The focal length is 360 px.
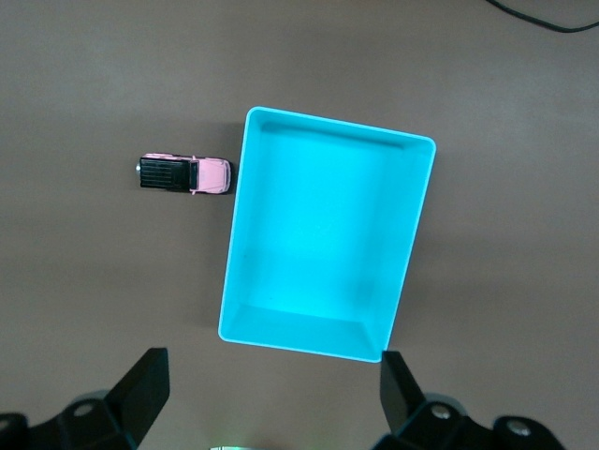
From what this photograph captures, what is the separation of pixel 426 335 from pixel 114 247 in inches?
20.99

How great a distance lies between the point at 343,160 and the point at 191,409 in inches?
19.81

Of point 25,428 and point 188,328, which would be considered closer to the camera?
point 25,428

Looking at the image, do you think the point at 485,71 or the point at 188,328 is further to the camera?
the point at 188,328

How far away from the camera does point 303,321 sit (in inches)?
22.59

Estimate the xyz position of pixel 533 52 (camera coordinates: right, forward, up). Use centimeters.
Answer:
(33.6, 52.1, 25.2)

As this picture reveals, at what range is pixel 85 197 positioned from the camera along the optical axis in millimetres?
560

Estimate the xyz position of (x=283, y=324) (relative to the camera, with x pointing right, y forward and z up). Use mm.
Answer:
(-29, 556, -151)

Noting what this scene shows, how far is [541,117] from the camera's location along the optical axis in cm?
54.0

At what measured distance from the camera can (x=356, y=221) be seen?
563 mm

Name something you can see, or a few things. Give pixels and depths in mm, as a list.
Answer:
- jeep (184, 174): 505 mm
- bin (233, 263): 507 mm

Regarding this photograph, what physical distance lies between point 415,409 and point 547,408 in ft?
2.357

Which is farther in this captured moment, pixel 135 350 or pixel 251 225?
pixel 135 350

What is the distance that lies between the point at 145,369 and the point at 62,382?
0.652 metres

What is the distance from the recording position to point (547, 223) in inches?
22.58

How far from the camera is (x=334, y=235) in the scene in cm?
56.8

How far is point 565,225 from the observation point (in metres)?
0.574

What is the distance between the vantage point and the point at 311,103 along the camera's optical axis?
0.534m
